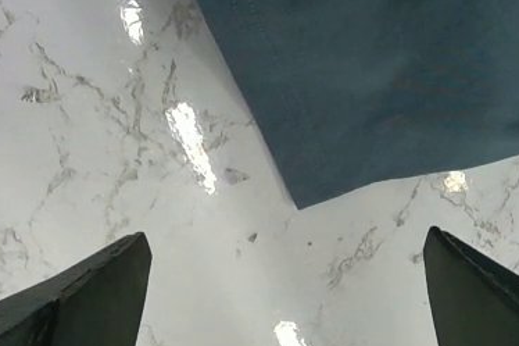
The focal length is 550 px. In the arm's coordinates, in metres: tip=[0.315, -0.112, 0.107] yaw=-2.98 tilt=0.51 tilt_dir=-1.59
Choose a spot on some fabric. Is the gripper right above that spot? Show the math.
Fabric: pixel (422, 9)
Going straight down, the gripper lands at: (266, 148)
Gap right in the image ≈ 0.062 m
Gap up in the image ≈ 0.056 m
Image right, in the arm's axes = (cos(yaw), sin(yaw)) = (cos(-2.98), sin(-2.98)) = (-0.987, -0.161)
Image up, in the arm's axes = (-sin(yaw), cos(yaw)) = (0.161, -0.987)
Move = gap right × image right + gap up × image up = 0.062 × (-0.987, -0.161) + 0.056 × (0.161, -0.987) = (-0.052, -0.065) m
Target = tip + move = (0.315, -0.112) + (-0.052, -0.065) = (0.263, -0.177) m
Distance to move = √((-0.052)² + (-0.065)²) = 0.083 m
Lined up (within 0.02 m)? 0.083 ≥ 0.02, so no
